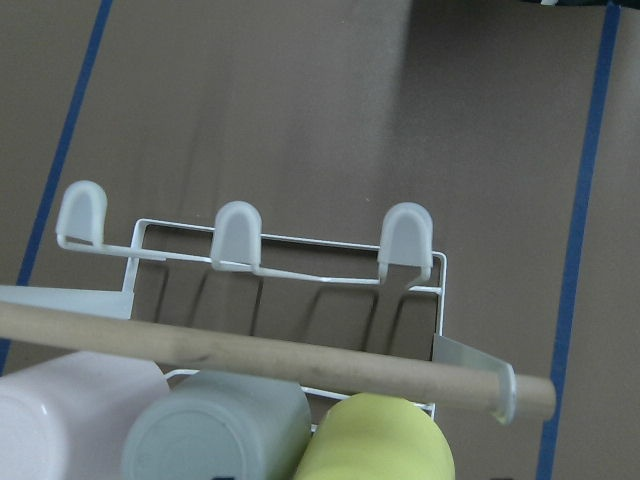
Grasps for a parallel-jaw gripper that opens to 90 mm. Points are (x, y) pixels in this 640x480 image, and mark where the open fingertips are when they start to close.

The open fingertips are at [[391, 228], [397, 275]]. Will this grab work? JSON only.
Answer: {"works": false, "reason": "finger_hits_object"}

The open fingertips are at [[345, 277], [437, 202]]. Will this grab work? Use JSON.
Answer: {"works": true}

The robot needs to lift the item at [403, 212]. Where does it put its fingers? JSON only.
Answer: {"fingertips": [[353, 249], [449, 251]]}

